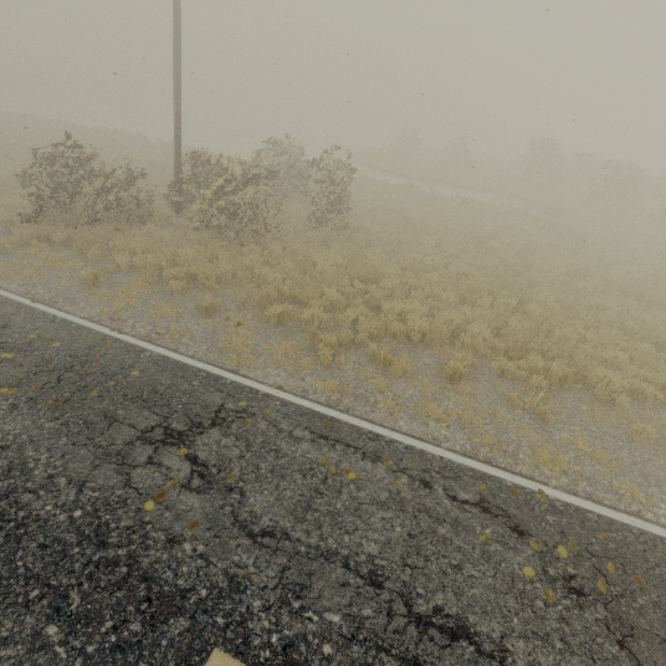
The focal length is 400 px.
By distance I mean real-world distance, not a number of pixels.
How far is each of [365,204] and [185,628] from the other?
17.6m

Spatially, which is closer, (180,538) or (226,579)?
(226,579)

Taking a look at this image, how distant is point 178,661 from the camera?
3.87 meters

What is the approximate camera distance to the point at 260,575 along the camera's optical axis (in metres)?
4.54

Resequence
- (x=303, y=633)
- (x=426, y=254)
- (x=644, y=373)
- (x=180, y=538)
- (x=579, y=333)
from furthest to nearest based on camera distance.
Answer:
(x=426, y=254) → (x=579, y=333) → (x=644, y=373) → (x=180, y=538) → (x=303, y=633)

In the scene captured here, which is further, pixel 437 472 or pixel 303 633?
pixel 437 472

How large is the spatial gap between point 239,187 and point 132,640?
11.8m

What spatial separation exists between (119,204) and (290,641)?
1390cm

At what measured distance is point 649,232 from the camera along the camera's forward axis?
18.3 meters

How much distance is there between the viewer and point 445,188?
26058 millimetres

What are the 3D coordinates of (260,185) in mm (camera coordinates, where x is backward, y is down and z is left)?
(-14209, -5319, 2581)

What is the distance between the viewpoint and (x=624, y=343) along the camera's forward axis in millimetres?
9799

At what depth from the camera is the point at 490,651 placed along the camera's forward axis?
4067 millimetres

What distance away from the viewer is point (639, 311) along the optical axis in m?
11.5

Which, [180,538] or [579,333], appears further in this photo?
[579,333]

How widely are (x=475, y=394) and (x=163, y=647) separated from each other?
6188 mm

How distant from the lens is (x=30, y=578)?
14.4 feet

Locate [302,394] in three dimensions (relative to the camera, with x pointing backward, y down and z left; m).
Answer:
(-7.44, 1.12, 0.55)

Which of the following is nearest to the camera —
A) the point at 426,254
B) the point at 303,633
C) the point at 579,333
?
the point at 303,633

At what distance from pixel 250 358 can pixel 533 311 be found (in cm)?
758

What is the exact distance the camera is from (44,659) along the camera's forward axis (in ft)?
12.6
